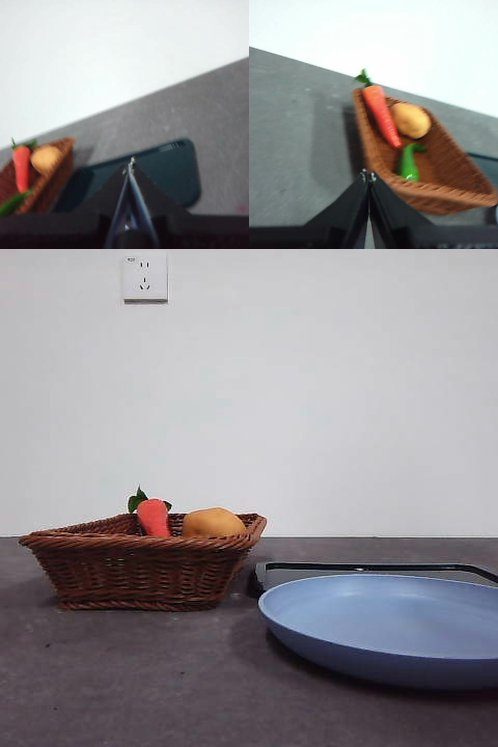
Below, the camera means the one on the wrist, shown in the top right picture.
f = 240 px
The side of the gripper that the carrot at 381,113 is on is the right.
The rounded orange-yellow fruit at 410,119 lies roughly 0.374 metres from the fingertips.
Measured from the fingertips, the pepper at 408,161 is 0.259 metres away.
